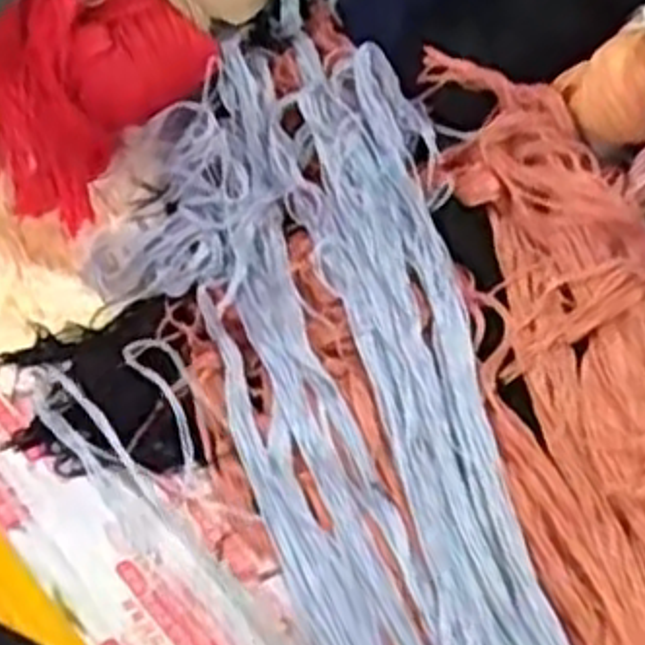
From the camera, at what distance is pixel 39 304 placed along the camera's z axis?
0.652 m

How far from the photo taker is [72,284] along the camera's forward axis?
668mm

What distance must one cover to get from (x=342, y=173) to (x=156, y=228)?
115 millimetres

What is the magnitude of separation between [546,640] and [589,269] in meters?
0.175

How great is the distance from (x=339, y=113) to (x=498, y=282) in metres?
0.136

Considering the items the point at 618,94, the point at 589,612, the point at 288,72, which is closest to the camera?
the point at 589,612

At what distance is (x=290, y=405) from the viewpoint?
570 millimetres

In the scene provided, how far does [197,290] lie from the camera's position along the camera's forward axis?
0.627 meters

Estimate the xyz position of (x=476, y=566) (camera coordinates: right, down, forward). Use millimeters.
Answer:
(63, 100, 498)

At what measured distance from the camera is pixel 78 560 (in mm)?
535

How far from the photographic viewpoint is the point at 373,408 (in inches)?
21.90

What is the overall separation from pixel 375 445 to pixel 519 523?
77 mm

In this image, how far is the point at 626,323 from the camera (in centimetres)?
54.1

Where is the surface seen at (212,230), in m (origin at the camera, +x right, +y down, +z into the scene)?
(-0.060, -0.051, 0.644)

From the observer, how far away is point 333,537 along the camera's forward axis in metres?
0.527

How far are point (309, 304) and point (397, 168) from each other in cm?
8.9

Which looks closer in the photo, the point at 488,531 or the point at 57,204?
the point at 488,531

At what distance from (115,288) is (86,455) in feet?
0.375

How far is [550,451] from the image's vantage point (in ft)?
1.668

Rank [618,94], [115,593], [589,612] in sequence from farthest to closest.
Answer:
[618,94], [115,593], [589,612]

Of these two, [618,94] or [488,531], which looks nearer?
[488,531]

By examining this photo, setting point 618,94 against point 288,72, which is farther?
point 288,72

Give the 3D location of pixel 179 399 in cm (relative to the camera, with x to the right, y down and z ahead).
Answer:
(-7.1, 3.8, 58.3)
